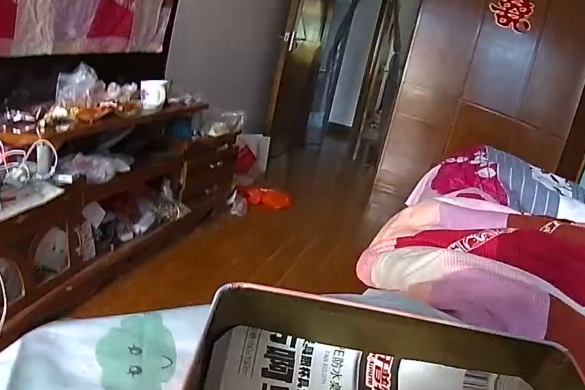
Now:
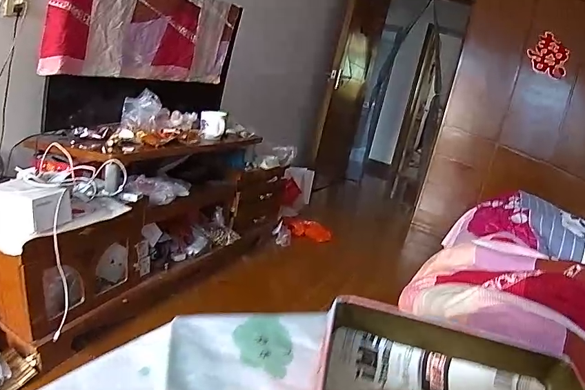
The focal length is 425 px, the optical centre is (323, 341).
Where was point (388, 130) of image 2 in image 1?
[347, 93]
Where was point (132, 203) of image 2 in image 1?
[66, 184]
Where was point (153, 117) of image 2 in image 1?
[88, 91]
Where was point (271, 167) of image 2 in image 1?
[220, 134]
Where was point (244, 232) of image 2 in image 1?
[195, 204]
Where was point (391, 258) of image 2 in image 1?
[354, 221]
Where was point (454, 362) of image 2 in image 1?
[405, 359]
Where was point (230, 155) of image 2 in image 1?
[175, 124]
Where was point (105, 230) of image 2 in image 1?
[40, 216]
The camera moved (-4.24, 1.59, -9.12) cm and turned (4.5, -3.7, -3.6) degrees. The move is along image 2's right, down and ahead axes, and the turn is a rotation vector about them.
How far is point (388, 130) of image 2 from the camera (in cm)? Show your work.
Match in image 1: (347, 93)
Lens distortion: too large to triangulate
Depth ≈ 372.6 cm
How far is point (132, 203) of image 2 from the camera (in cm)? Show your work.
Match in image 1: (66, 184)
Lens distortion: too large to triangulate
Depth ≈ 108.0 cm
